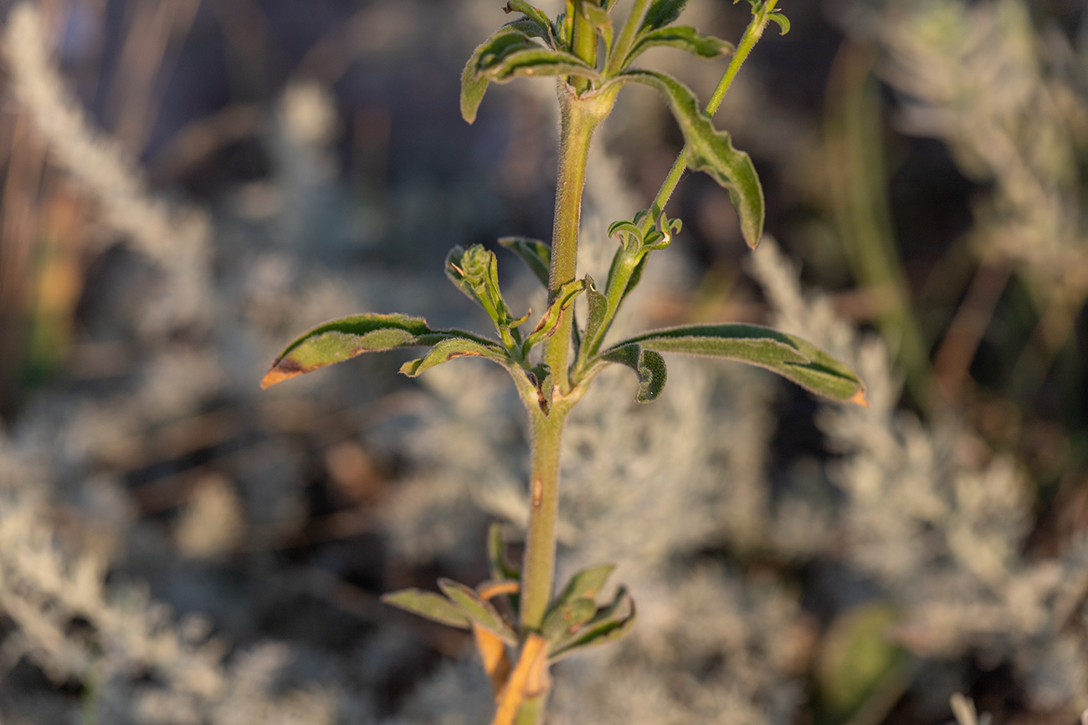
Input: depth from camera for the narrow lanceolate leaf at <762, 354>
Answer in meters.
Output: About 0.163 meters.
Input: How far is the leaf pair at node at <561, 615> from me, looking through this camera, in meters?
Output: About 0.182 meters.
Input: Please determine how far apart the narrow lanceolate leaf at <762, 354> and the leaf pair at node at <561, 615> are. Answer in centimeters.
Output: About 5.6 centimeters.
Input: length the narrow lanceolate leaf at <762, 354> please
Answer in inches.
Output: About 1.5 inches.
